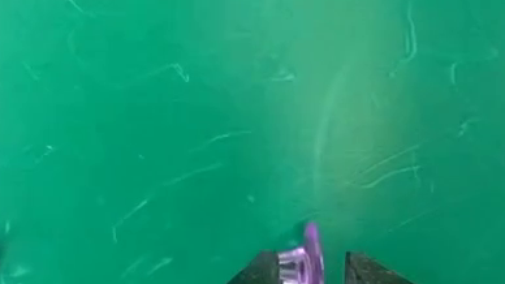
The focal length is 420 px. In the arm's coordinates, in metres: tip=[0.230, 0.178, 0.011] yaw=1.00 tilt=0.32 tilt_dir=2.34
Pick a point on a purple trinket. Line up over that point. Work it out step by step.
Purple trinket: at (309, 267)
Spot straight below the gripper: (306, 258)
Offset right in the image ≈ 0.001 m
Offset up in the image ≈ -0.003 m
Image right, in the arm's axes = (cos(yaw), sin(yaw)) = (cos(1.00), sin(1.00)) = (0.540, 0.841)
Image up, in the arm's axes = (-sin(yaw), cos(yaw)) = (-0.841, 0.540)
Move = offset right × image right + offset up × image up = 0.001 × (0.540, 0.841) + (-0.003) × (-0.841, 0.540) = (0.003, -0.001) m
New position = tip + move = (0.230, 0.178) + (0.003, -0.001) = (0.233, 0.177) m
Length of the move = √(0.003² + (-0.001)²) = 0.003 m
Already lined up (within 0.02 m)? 0.003 < 0.02, so yes
